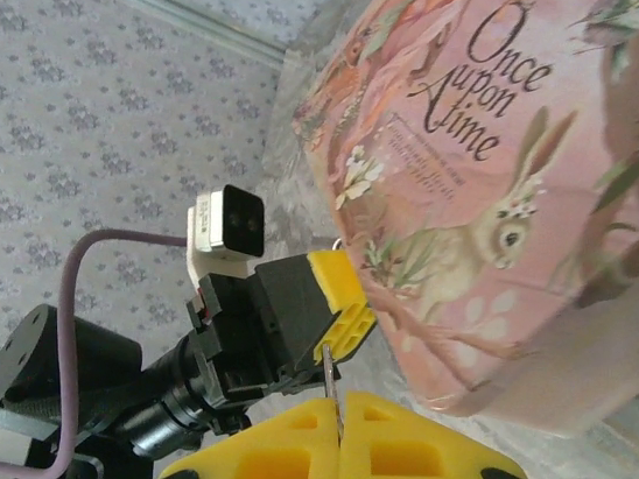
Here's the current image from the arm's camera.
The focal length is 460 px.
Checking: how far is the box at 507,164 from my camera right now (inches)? 6.4 in.
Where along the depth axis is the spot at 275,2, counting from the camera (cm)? 77.2 cm.
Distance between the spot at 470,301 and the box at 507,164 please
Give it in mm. 52 mm.
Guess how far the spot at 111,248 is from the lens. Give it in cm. 76.8 cm.
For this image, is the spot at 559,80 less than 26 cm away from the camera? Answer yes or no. Yes.
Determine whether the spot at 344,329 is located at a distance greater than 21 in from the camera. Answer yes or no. No.
